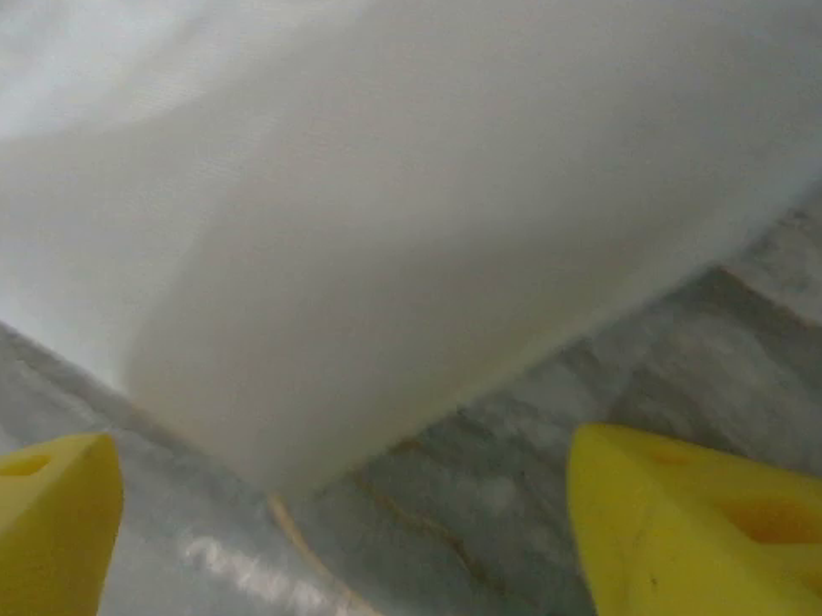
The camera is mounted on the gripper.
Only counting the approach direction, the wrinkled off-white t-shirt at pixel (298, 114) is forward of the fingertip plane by 4 centimeters.
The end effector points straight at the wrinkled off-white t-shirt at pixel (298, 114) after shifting 1 centimeter to the left and 4 centimeters up.
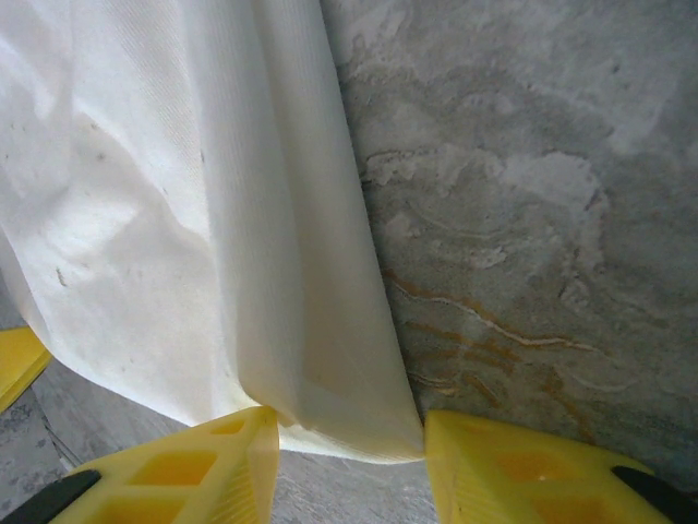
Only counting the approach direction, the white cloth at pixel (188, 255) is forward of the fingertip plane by 4 centimeters.
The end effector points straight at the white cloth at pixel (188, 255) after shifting 5 centimeters to the left and 2 centimeters up.
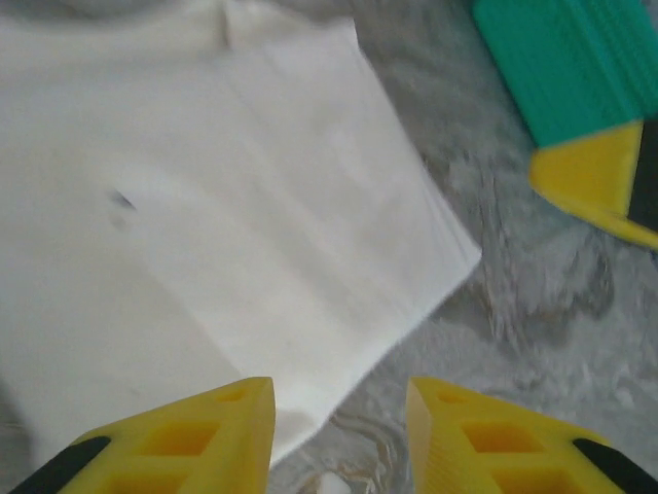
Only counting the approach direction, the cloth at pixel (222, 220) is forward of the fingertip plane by 13 centimeters.
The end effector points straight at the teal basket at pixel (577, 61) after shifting 24 centimeters to the right and 7 centimeters up.
